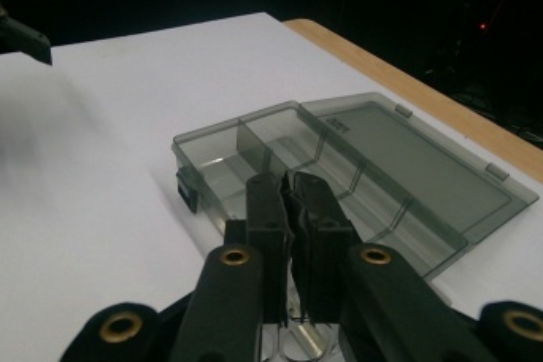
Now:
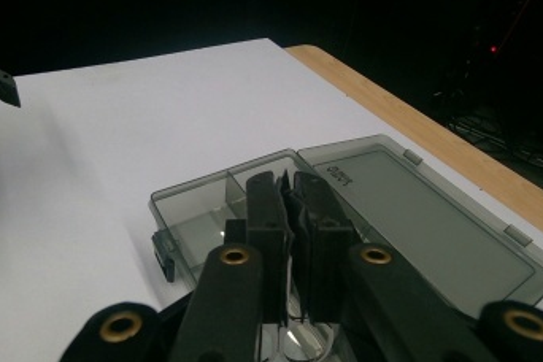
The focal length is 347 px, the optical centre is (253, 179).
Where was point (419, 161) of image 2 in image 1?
[410, 113]
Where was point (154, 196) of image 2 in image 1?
[176, 139]
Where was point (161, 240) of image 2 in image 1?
[185, 175]
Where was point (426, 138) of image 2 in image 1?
[416, 98]
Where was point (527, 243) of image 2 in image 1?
[505, 177]
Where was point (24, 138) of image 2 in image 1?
[48, 102]
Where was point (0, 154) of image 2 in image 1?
[29, 115]
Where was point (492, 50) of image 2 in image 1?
[482, 27]
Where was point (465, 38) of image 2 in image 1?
[456, 15]
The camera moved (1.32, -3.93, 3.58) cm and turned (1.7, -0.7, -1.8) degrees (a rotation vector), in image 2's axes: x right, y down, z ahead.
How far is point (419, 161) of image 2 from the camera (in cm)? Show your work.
In image 1: (410, 113)
Lens distortion: small
Corrected for the turn = (410, 113) rotated by (-1.7, 0.7, 1.8) degrees = (416, 128)
Parallax in y = 128 − 161 = -33 px
Pixels from centre = 128 − 179 = -51 px
Depth = (focal length × move down − pixels from centre × move ahead) / parallax = (347 × (-3.93) − (-51) × 3.58) / (-33) = (-1363.71 − (-182.58)) / (-33) = -1181.13 / (-33) = 35.8 cm
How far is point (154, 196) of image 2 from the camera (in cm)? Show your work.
In image 1: (176, 139)
Lens distortion: small
Corrected for the turn = (176, 139) rotated by (-1.7, 0.7, 1.8) degrees = (182, 147)
Parallax in y = 147 − 196 = -49 px
Pixels from centre = 147 − 179 = -32 px
Depth = (focal length × move down − pixels from centre × move ahead) / parallax = (347 × (-3.93) − (-32) × 3.58) / (-49) = (-1363.71 − (-114.56)) / (-49) = -1249.15 / (-49) = 25.5 cm
